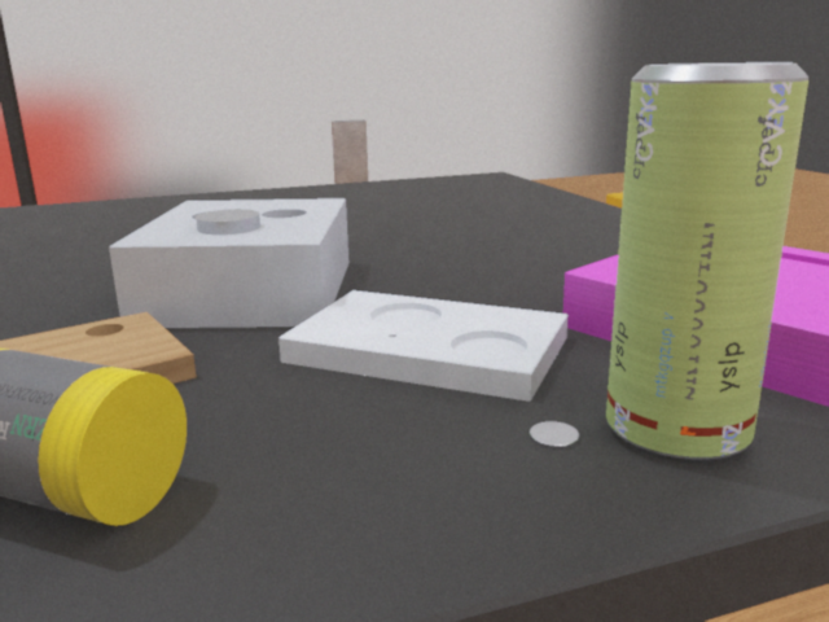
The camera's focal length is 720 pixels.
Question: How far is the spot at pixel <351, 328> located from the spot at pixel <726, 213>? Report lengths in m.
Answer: 0.187

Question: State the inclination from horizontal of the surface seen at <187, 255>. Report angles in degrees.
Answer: 90

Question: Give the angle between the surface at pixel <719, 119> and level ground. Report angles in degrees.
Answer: 90

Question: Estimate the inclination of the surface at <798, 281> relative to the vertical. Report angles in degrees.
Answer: 90

